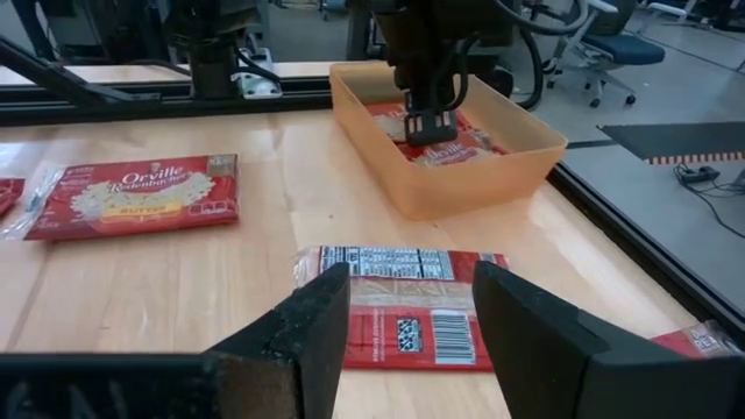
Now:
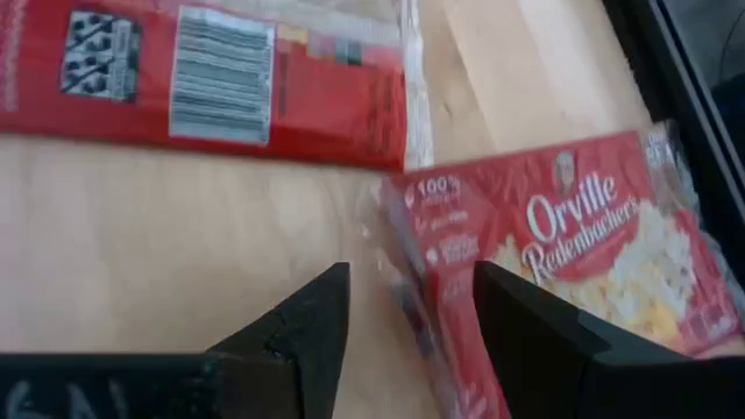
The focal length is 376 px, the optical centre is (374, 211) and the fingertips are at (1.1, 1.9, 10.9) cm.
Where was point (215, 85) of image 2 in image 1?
[450, 340]
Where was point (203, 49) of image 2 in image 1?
[442, 325]
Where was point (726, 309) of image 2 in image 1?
out of view
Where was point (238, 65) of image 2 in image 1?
[456, 330]
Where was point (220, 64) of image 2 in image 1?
[450, 331]
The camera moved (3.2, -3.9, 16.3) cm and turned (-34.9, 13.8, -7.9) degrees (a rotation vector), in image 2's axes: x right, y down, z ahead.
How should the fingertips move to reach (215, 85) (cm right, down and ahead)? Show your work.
Match in image 1: (450, 340)
Lens distortion: small
With the camera's turn undone = (450, 340) rotated by (34.9, -13.8, 7.9) degrees = (354, 105)
Shift in x = 354 - 215 = 139 px
Pixels from centre = 354 - 374 = -20 px
Depth = (focal length × move right - pixels from centre × move ahead) / shift = (376 × 3.2 - (-20) × 16.3) / 139 = (1203.2 - (-326)) / 139 = 1529.2 / 139 = 11.0 cm
Right of the camera = (x - centre x) × depth / focal length = (215 - 374) × 11.0 / 376 = -4.7 cm
Down from the camera = (y - centre y) × depth / focal length = (85 - 211) × 11.0 / 376 = -3.7 cm
Offset = (right, down, depth) - fingertips = (-4.7, -3.7, 11.0) - (1.1, 1.9, 10.9) = (-5.8, -5.6, 0.1) cm
Would closing now pinch that exact spot? no
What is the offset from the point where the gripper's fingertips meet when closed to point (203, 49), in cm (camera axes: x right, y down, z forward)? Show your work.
Match in image 1: (442, 325)
Lens distortion: small
With the camera's turn undone = (442, 325) rotated by (34.9, -13.8, 7.9) degrees = (348, 90)
Shift in x = 348 - 203 = 145 px
Pixels from centre = 348 - 374 = -26 px
Depth = (focal length × move right - pixels from centre × move ahead) / shift = (376 × 3.2 - (-26) × 16.3) / 145 = (1203.2 - (-423.8)) / 145 = 1627 / 145 = 11.2 cm
Right of the camera = (x - centre x) × depth / focal length = (203 - 374) × 11.2 / 376 = -5.1 cm
Down from the camera = (y - centre y) × depth / focal length = (49 - 211) × 11.2 / 376 = -4.8 cm
Offset = (right, down, depth) - fingertips = (-5.1, -4.8, 11.2) - (1.1, 1.9, 10.9) = (-6.2, -6.7, 0.3) cm
Would closing now pinch that exact spot? no
